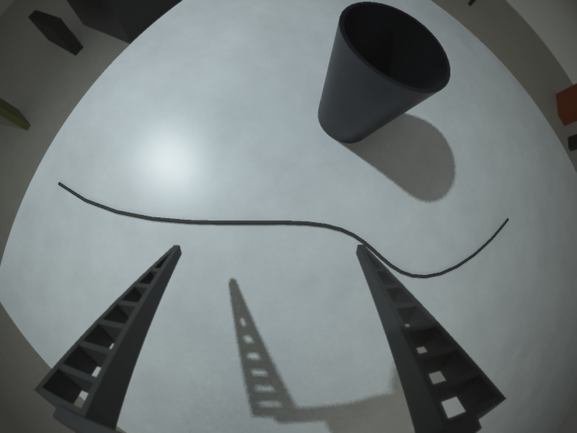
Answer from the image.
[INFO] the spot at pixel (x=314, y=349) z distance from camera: 208 millimetres
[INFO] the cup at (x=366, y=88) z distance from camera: 131 millimetres
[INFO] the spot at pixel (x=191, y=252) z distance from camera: 205 millimetres
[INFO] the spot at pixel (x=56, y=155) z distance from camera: 194 millimetres
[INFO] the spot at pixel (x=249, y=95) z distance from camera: 224 millimetres
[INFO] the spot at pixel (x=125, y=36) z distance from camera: 906 millimetres
